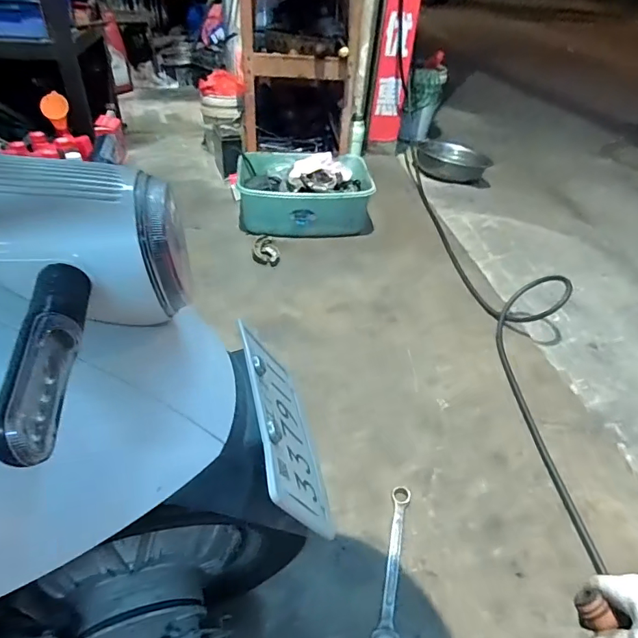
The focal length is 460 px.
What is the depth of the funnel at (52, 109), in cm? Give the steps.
Opposite edges: (40, 99), (67, 131)
Physical size ≈ 13.7 cm
Apparent size = √((67 − 40)² + (131 − 99)²) = 42 px
Depth = focal length × physical size ÷ apparent size = 460 × 13.7 ÷ 42 = 150.0 cm
